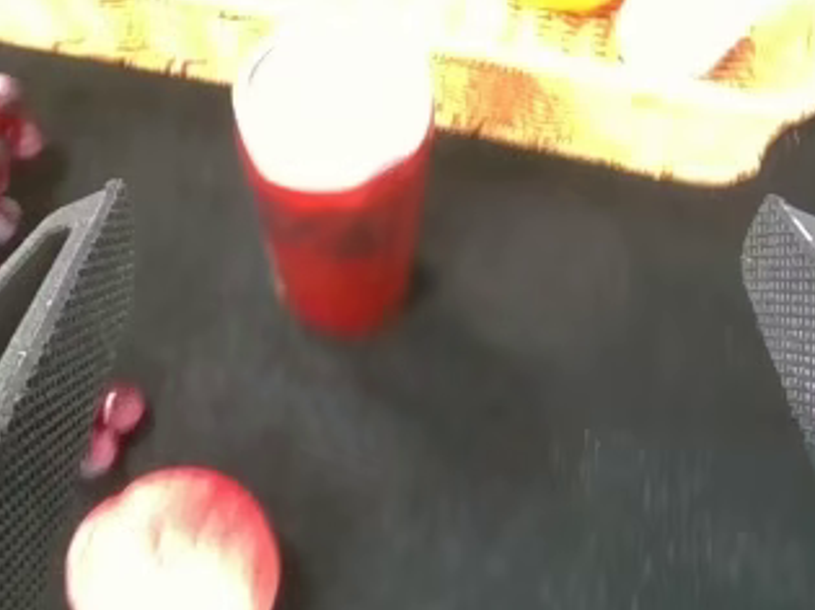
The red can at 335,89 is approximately 5.0cm in width.
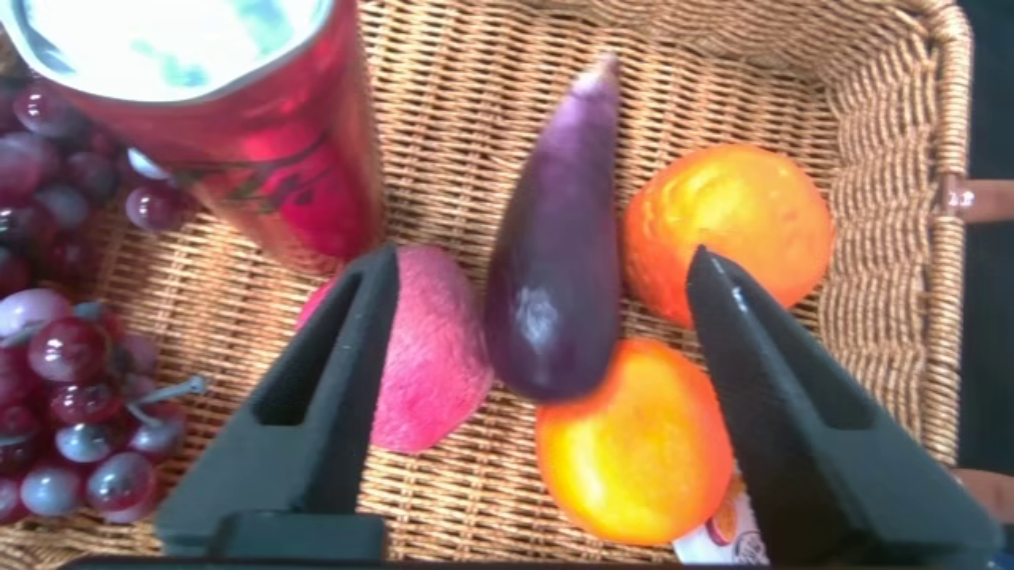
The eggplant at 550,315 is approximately 4.3cm in width.
